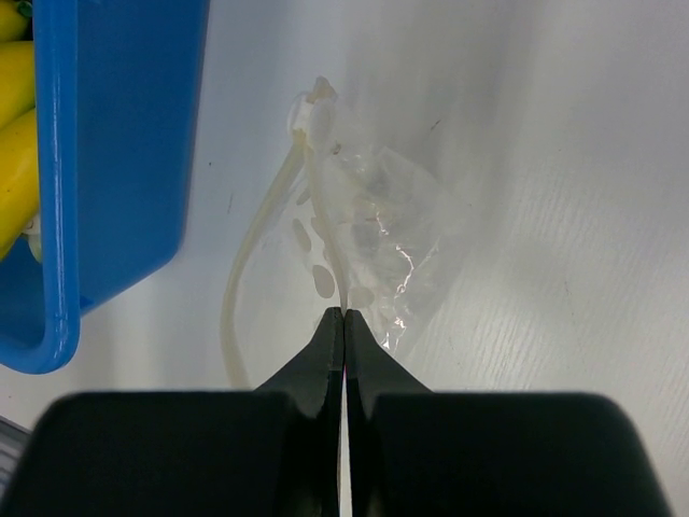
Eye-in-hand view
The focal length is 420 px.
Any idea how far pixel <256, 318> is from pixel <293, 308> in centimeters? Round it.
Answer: 3
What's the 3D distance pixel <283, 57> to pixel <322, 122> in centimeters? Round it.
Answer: 5
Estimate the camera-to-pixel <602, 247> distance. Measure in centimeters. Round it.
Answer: 23
